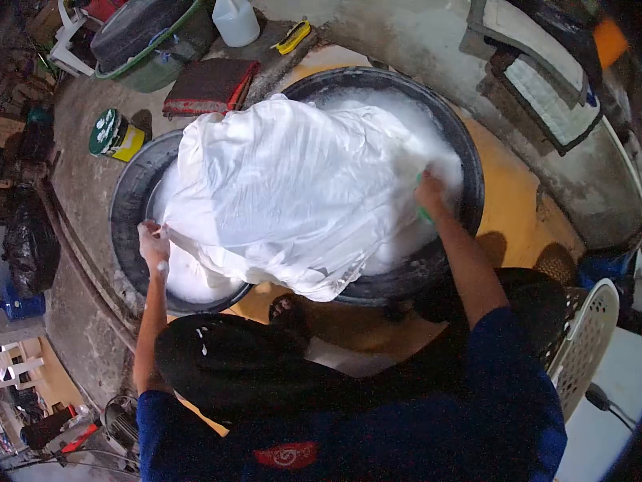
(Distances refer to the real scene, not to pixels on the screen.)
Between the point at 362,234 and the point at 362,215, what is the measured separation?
43 millimetres

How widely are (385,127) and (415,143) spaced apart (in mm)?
85

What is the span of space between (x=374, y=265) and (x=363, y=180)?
0.203 metres

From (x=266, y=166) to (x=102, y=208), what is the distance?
2.642 feet

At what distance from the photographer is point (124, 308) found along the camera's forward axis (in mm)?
699

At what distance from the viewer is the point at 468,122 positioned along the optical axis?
68.5cm

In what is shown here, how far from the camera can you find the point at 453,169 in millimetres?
504

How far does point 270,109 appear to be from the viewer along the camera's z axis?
45.3 cm

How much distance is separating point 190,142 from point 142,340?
0.455m

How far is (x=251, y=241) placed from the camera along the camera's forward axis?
459mm

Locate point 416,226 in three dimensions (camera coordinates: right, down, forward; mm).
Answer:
(232, -36, 568)

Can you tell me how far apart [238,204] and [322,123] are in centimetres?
24.8

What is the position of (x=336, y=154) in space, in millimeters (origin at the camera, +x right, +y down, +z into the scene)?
(34, -188, 516)

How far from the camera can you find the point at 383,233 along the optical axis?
55.6cm

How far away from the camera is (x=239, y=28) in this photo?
2.008ft

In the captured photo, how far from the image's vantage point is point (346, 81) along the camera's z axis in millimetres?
492

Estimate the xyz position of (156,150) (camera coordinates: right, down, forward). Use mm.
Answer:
(-459, -255, 545)

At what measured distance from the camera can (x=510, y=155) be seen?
25.96 inches
